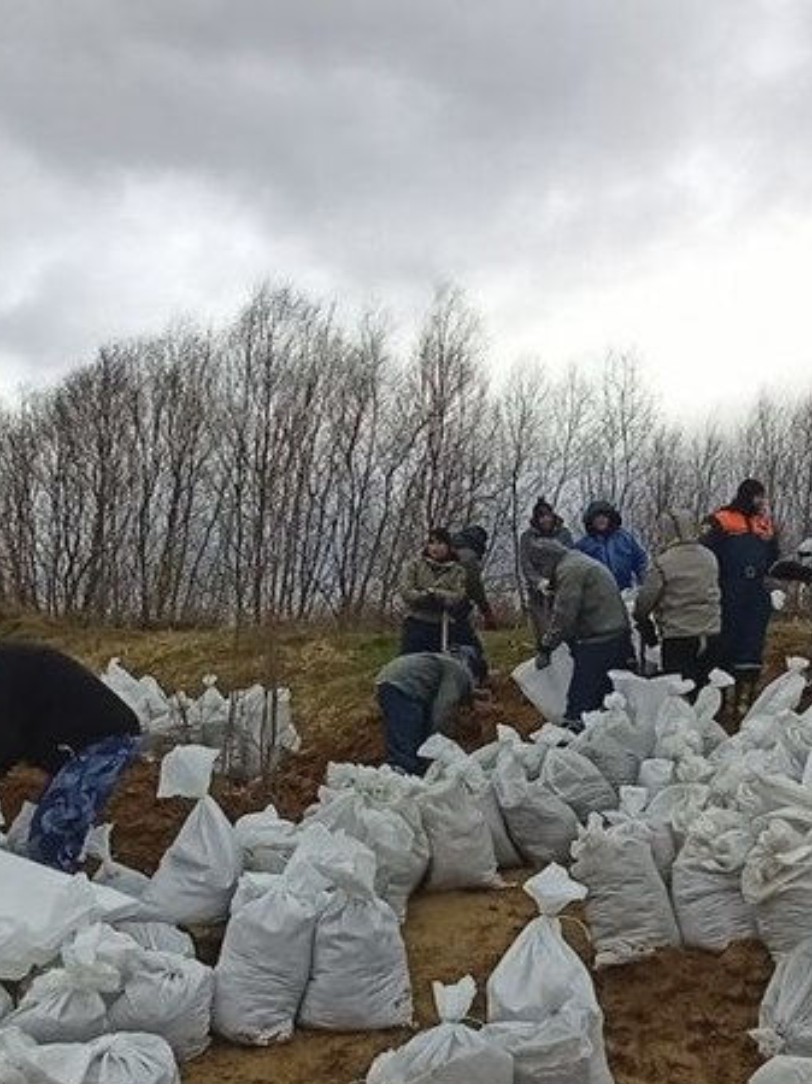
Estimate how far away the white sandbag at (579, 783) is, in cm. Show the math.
Edge pixels: (549, 747), (612, 809)
Actual size ≈ 34.2 cm
Size in the image = √((612 - 549)² + (809 - 747)²) = 88 px
Focal length ≈ 1270 px
Depth = focal length × actual size / size in the image = 1270 × 34.2 / 88 = 493.6 cm
